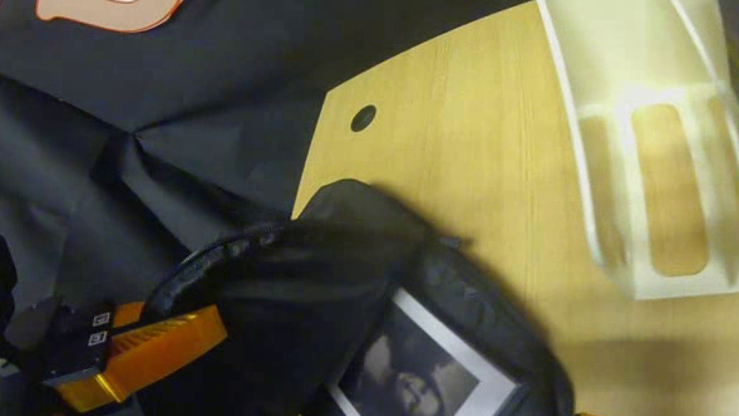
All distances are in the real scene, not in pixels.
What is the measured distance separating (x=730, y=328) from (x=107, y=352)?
418mm

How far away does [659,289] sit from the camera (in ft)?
0.794

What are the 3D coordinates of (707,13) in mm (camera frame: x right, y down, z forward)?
(230, -180, 184)

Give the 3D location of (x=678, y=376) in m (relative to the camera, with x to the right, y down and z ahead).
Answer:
(0.221, 0.134, 0.204)

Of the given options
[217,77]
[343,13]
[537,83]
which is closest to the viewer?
[537,83]

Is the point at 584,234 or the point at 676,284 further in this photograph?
the point at 584,234

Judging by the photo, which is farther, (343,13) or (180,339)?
(343,13)

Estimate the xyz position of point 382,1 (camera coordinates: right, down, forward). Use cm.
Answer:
(0.2, -34.0, 51.6)

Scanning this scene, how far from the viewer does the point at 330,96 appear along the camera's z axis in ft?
2.493

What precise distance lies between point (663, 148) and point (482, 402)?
288 millimetres

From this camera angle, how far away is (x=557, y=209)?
1.121ft

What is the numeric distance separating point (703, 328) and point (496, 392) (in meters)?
0.171

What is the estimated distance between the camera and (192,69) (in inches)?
25.86

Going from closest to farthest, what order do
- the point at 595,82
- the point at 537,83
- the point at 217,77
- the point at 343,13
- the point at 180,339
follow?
the point at 180,339
the point at 595,82
the point at 537,83
the point at 343,13
the point at 217,77

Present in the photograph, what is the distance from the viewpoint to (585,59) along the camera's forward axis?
10.24 inches

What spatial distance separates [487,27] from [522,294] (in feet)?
1.440

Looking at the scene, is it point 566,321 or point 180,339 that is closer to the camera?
point 180,339

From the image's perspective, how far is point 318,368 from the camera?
1.138 feet

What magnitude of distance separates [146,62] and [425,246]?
25.50 inches

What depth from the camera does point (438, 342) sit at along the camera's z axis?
1.045ft

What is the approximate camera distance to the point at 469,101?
0.486 m

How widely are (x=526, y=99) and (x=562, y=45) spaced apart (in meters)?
0.202

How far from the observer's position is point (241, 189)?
3.370 feet
